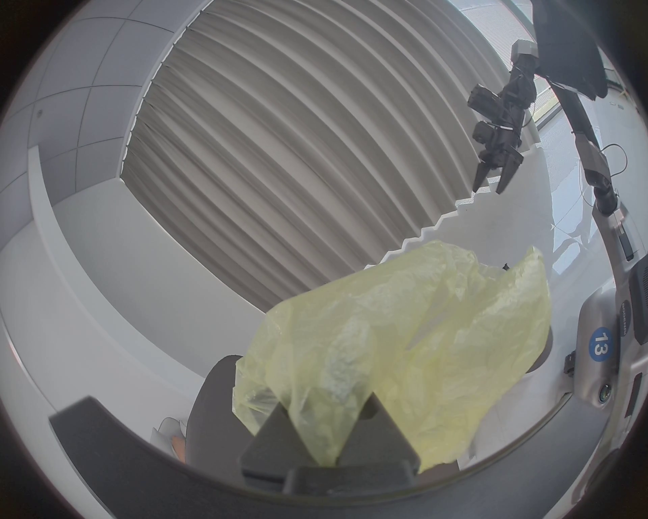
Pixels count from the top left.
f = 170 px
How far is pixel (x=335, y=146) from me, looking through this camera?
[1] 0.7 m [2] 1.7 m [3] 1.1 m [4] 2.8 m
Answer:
[3]
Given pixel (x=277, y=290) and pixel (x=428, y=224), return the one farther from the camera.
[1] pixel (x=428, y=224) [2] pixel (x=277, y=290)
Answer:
[2]
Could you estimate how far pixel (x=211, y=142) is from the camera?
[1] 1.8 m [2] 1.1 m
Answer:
[2]
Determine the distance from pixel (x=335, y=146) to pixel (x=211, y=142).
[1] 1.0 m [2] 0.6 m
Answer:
[1]
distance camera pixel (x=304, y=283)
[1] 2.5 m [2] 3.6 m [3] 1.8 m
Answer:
[3]
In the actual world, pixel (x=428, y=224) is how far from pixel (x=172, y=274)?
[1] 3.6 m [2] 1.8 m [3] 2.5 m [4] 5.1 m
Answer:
[3]
